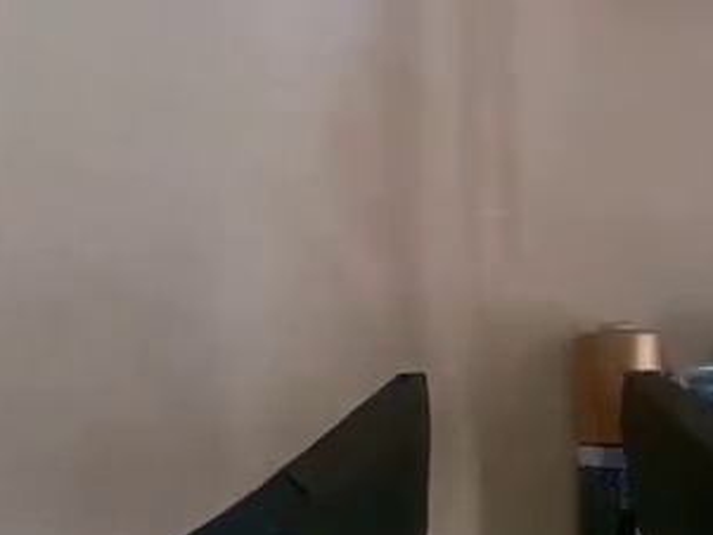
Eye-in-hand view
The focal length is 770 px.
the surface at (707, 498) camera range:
7.4cm
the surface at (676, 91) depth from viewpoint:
12.7cm
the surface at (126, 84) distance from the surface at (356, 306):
5.2cm
